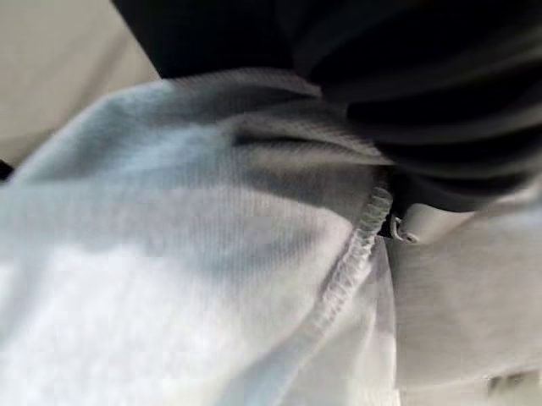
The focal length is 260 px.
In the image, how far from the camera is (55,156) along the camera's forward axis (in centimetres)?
10.1

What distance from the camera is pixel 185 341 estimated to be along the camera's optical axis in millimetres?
105

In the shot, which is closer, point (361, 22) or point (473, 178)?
point (361, 22)

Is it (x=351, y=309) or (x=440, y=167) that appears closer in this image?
(x=440, y=167)

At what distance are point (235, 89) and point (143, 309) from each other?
0.089 m

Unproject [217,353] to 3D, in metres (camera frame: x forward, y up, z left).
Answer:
(0.106, -0.054, 0.024)

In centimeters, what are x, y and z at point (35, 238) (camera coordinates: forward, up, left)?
(10.5, -0.8, 9.6)

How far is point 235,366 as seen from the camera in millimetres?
111

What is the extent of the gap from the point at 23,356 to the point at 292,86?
0.142 meters

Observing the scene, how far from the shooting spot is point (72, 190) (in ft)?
0.341

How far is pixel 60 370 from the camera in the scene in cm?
10.1

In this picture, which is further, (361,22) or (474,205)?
(474,205)

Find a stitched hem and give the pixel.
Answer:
(351, 270)

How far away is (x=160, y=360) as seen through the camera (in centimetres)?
10.3

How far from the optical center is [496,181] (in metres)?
0.079

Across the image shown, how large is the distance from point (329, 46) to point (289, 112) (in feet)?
0.120

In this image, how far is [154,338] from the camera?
0.341 feet
